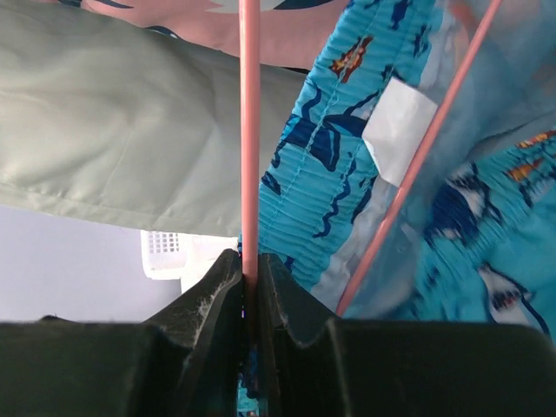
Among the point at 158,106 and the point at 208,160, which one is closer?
the point at 158,106

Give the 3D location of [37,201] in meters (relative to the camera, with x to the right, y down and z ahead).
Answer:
(-0.183, -0.005, 0.273)

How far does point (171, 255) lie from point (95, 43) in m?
0.530

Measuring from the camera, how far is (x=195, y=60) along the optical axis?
1.061 feet

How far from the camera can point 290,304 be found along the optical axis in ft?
0.281

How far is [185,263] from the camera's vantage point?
0.766 metres

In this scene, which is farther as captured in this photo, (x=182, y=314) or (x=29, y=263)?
(x=29, y=263)

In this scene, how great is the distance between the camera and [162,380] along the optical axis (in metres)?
0.045

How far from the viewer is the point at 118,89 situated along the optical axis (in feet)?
0.952

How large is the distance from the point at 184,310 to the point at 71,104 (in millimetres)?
247

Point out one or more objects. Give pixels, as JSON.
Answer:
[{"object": "pink hanger", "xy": [248, 130]}]

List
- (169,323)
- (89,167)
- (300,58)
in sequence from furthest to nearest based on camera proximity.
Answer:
(89,167) → (300,58) → (169,323)

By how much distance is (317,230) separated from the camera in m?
0.152

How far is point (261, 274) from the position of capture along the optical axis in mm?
112

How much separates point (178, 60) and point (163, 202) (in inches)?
4.89

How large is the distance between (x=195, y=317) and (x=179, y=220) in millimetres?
291

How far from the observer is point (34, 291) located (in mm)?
741

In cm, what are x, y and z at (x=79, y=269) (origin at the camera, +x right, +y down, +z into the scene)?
(-43.6, 13.5, 79.7)
